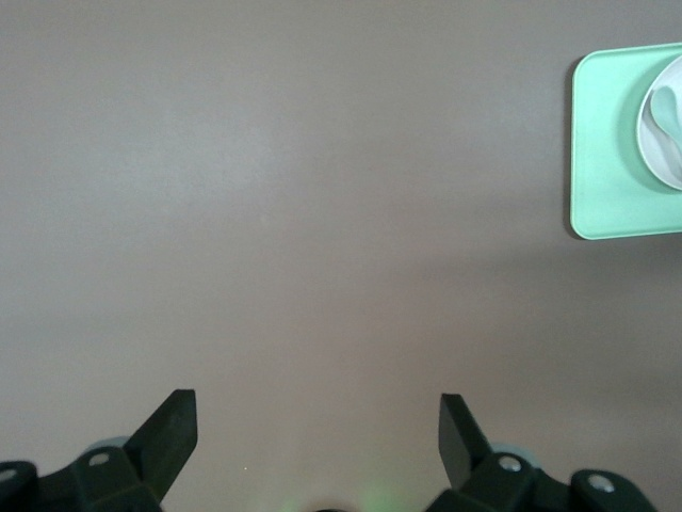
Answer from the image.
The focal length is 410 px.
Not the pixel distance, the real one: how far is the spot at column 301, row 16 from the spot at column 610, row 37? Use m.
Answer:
Straight-line distance, the spot at column 301, row 16 to the spot at column 610, row 37: 0.437 meters.
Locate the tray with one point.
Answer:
column 614, row 161
